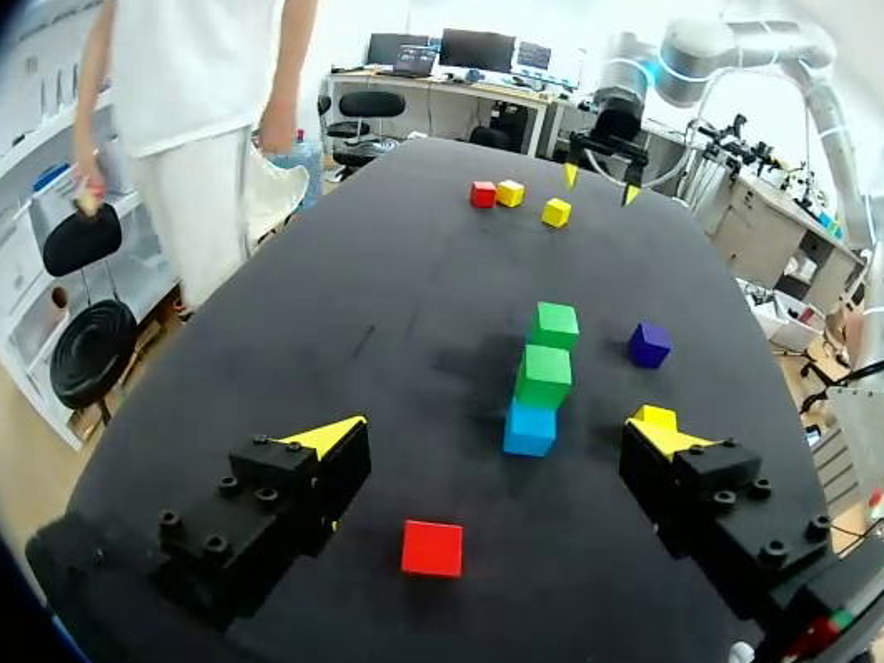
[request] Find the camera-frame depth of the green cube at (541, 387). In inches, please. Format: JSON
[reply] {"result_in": 8.6}
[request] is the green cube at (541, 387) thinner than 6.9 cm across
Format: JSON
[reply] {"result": true}
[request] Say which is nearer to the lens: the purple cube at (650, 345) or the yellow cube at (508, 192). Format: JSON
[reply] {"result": "purple cube"}
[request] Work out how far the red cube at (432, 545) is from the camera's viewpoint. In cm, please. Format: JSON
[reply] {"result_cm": 14.9}
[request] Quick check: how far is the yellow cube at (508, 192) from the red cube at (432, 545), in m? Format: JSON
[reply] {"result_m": 0.480}
